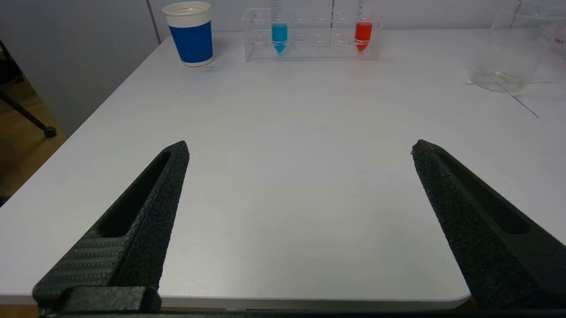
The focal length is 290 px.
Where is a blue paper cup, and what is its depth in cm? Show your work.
Location: (187, 16)
Edge pixels: (172, 35), (211, 32)
Span in the image = √((211 − 172)² + (35 − 32)²) = 39 px
Real span ≈ 6.4 cm
Depth = focal length × real span / span in the image = 290 × 6.4 / 39 = 47.6 cm
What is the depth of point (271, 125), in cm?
36.8
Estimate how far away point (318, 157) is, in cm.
31.9
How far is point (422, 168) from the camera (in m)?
0.12
